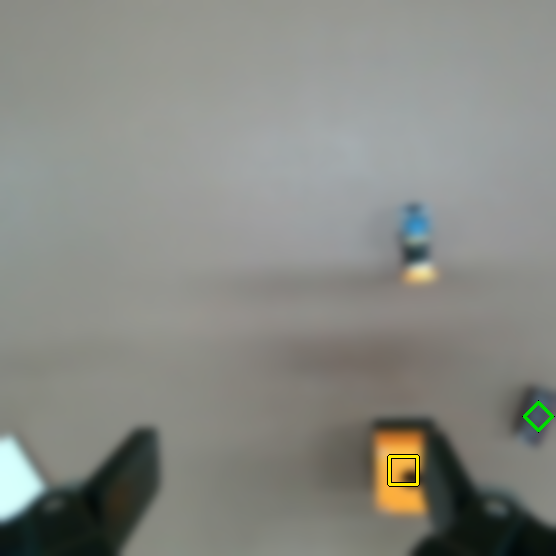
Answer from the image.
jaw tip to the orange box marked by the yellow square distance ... 13.9 inches
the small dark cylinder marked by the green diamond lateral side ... Right
